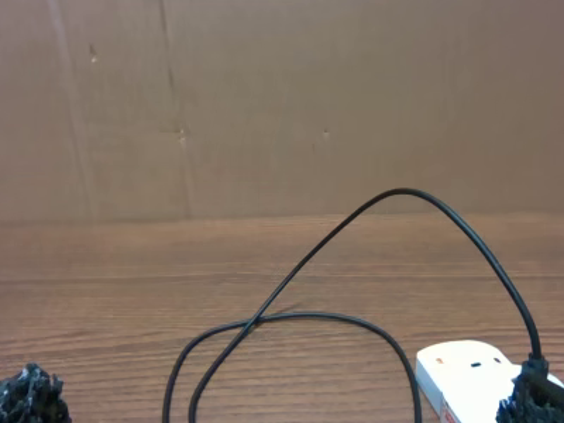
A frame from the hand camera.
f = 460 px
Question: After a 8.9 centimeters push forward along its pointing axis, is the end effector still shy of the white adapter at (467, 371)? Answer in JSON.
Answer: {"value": true}

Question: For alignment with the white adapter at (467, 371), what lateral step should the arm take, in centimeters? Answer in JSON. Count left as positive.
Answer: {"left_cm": -12.3}

